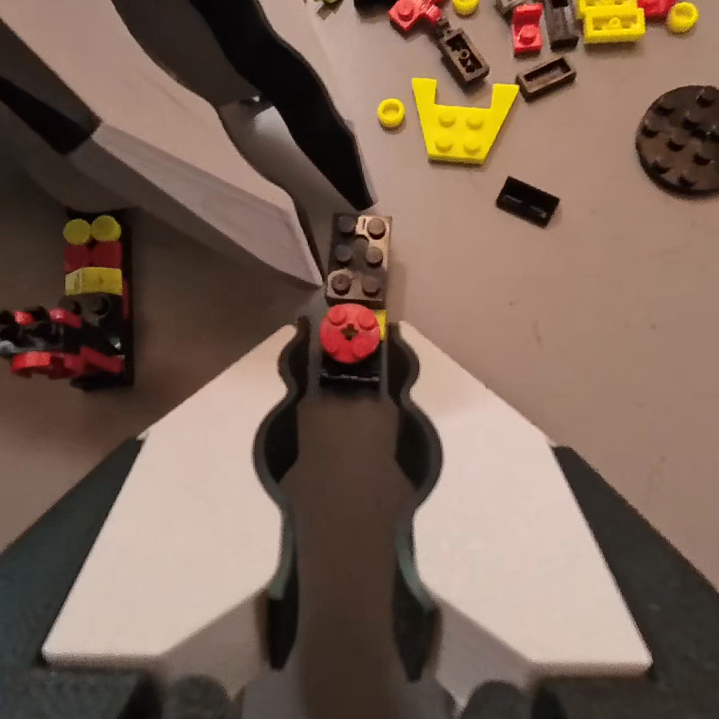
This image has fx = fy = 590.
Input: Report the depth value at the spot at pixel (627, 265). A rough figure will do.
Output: 17cm.
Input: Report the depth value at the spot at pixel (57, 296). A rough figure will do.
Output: 17cm.
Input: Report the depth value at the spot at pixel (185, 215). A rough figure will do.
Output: 12cm.
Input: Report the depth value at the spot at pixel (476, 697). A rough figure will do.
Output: 6cm.
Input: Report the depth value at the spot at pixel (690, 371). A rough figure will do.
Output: 16cm.
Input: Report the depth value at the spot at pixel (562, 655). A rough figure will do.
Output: 6cm.
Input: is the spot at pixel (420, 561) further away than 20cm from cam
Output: No.
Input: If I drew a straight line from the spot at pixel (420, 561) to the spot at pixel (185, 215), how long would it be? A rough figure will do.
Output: 9cm.
